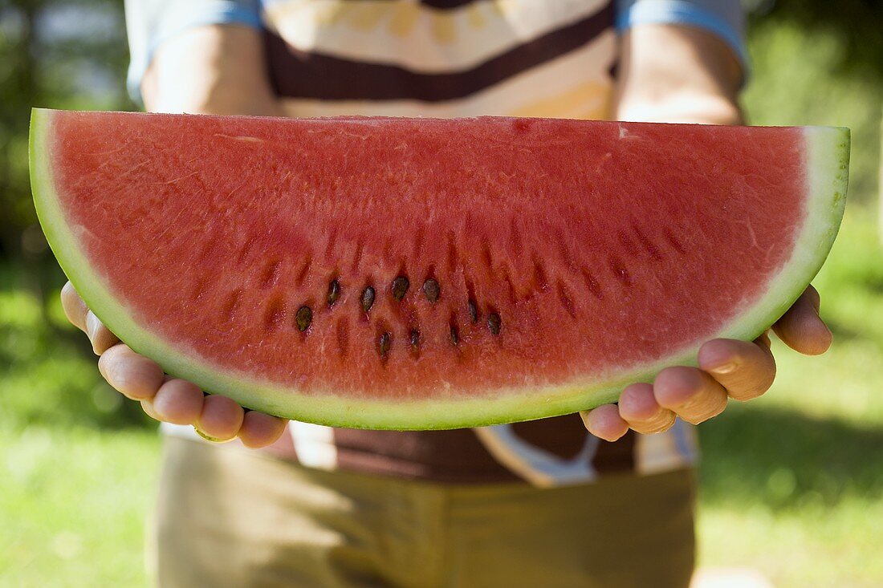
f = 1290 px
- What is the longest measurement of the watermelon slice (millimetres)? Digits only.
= 403
